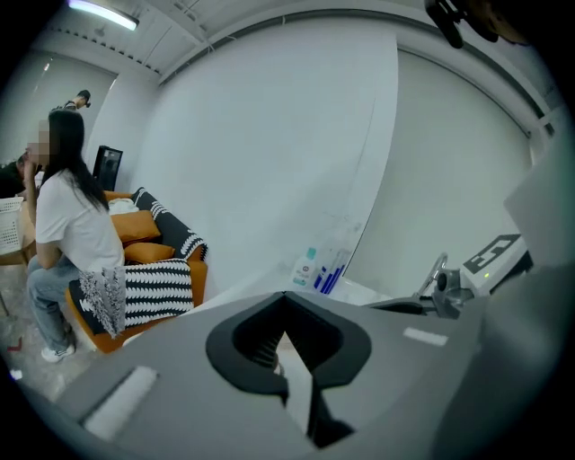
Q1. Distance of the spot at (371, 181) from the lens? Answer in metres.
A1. Estimated at 0.412 metres.

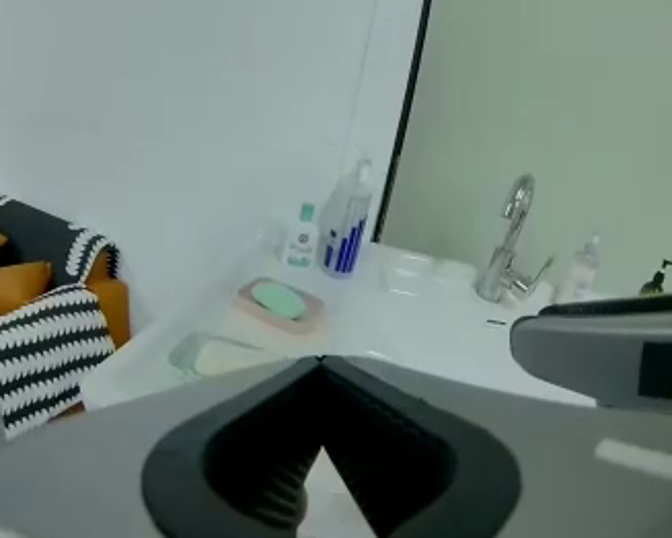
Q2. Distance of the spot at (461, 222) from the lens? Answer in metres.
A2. Estimated at 0.790 metres.

